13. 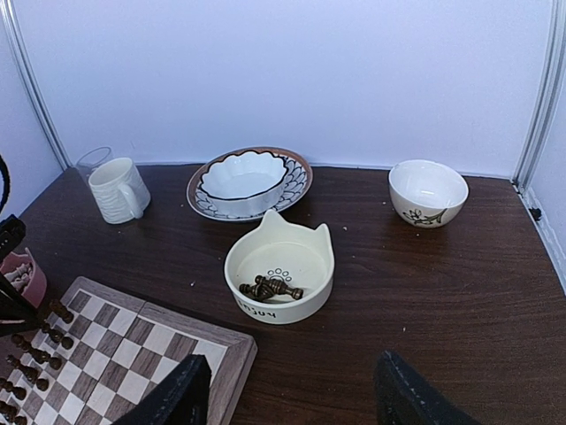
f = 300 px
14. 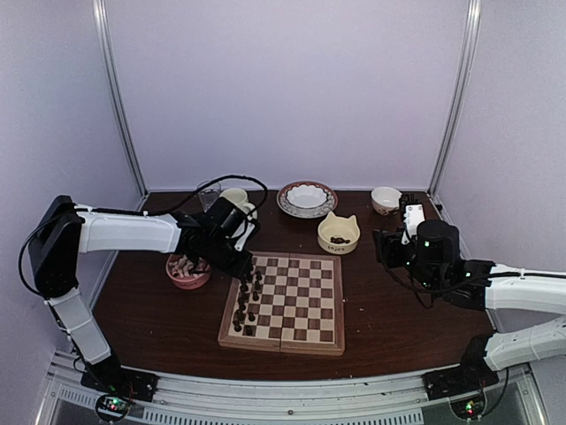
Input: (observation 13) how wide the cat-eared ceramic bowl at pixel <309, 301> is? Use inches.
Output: 5.1 inches.
